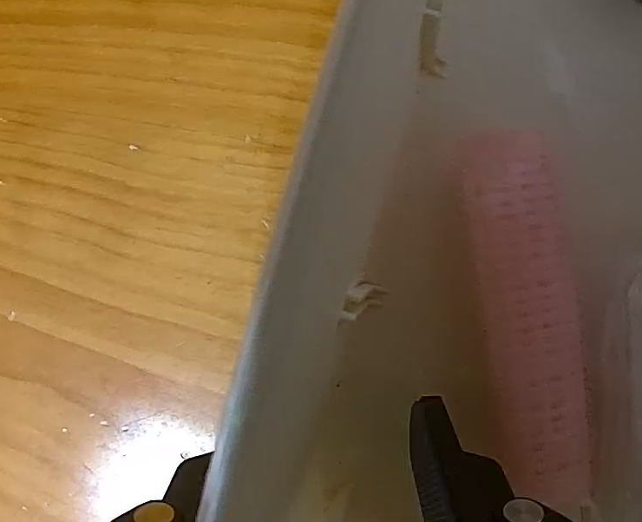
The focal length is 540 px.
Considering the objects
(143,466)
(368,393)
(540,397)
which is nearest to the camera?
(540,397)

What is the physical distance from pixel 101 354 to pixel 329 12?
7.70 inches

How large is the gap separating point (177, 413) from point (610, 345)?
0.654ft

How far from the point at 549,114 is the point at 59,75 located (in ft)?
0.782

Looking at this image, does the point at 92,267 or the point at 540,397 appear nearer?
the point at 540,397

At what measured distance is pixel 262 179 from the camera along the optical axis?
23.5 cm

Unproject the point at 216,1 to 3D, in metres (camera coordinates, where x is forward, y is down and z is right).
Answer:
(0.232, -0.124, -0.050)

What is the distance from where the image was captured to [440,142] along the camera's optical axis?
215mm

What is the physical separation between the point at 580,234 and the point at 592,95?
6.2 centimetres

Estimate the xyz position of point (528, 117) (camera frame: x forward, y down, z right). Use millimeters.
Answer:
(211, -62, 88)

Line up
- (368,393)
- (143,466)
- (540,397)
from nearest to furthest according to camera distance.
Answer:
(540,397) → (368,393) → (143,466)

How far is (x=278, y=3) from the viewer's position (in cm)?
23.0

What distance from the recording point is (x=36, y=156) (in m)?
0.247

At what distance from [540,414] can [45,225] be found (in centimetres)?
24.3

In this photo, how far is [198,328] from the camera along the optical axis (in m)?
0.241

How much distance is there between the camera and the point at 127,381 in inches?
9.68

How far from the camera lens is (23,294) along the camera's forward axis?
25.1 centimetres

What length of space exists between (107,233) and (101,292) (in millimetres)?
29

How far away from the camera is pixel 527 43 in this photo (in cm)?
21.0

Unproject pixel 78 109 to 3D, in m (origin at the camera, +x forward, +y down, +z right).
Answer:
(0.243, -0.076, -0.122)

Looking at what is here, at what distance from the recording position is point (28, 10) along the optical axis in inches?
9.62

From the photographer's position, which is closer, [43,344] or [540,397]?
[540,397]
